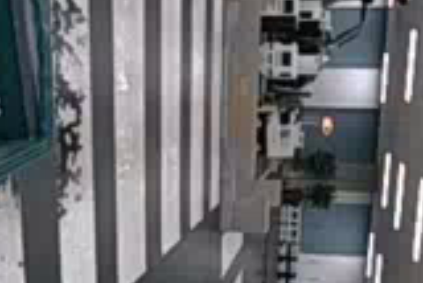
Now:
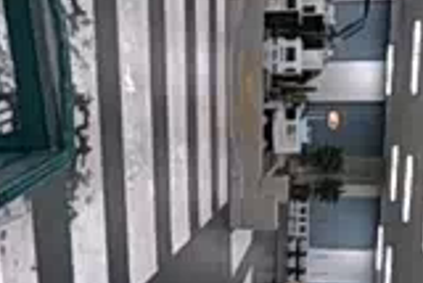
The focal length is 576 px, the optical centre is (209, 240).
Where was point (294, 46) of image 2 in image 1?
[290, 50]
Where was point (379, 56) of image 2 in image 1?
[374, 63]
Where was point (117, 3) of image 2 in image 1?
[113, 3]
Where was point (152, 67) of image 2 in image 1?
[146, 67]
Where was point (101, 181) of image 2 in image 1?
[92, 179]
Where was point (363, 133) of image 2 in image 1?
[356, 140]
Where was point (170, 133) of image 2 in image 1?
[163, 133]
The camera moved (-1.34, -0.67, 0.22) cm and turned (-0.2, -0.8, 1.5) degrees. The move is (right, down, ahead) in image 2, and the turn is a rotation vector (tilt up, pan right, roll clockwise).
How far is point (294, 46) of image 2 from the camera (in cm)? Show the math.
In image 1: (290, 50)
Lens distortion: small
With the camera's turn undone = (290, 50) rotated by (0.2, 0.8, -1.5) degrees = (293, 45)
Disparity in x = 293 - 294 = -1 px, too small to triangulate
Estimated depth ≈ 870.4 cm
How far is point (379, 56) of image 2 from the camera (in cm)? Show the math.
In image 1: (374, 63)
Lens distortion: small
With the camera's turn undone = (374, 63) rotated by (0.2, 0.8, -1.5) degrees = (378, 56)
Disparity in x = 378 - 379 = -1 px, too small to triangulate
Estimated depth ≈ 1192.0 cm
